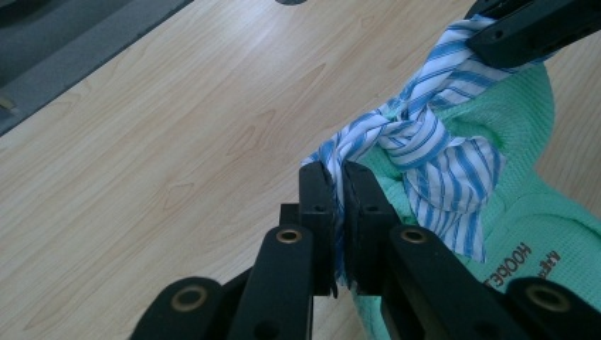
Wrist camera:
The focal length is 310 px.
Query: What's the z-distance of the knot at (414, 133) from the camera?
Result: That's 104 mm.
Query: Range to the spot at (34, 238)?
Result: Roughly 252 mm.
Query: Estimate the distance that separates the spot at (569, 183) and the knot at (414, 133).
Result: roughly 216 mm
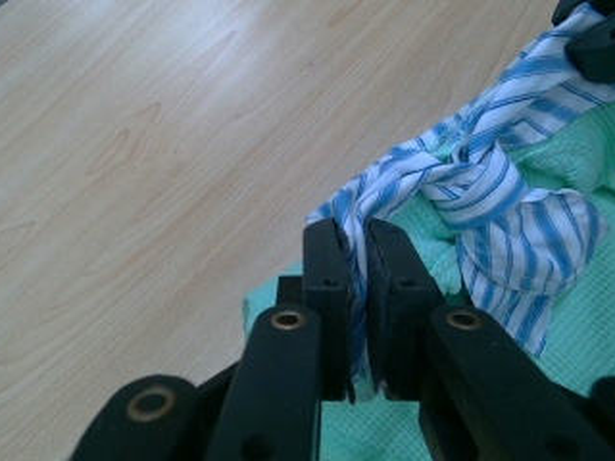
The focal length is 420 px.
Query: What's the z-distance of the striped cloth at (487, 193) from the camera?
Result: That's 99 mm.
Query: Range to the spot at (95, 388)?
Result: Roughly 184 mm.
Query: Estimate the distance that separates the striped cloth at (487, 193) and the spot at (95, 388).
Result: roughly 180 mm
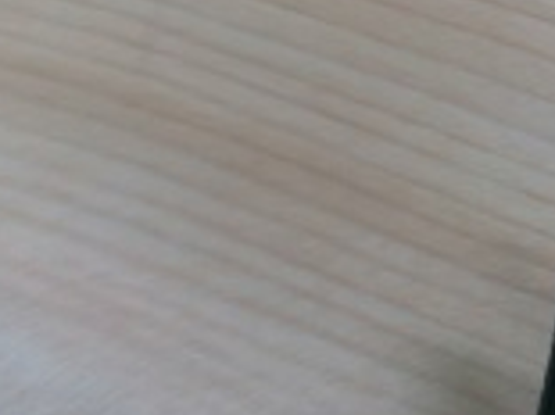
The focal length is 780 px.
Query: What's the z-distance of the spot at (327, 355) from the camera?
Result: That's 108 mm.
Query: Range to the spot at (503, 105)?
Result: Roughly 137 mm.
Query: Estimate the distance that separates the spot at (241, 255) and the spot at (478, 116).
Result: roughly 48 mm
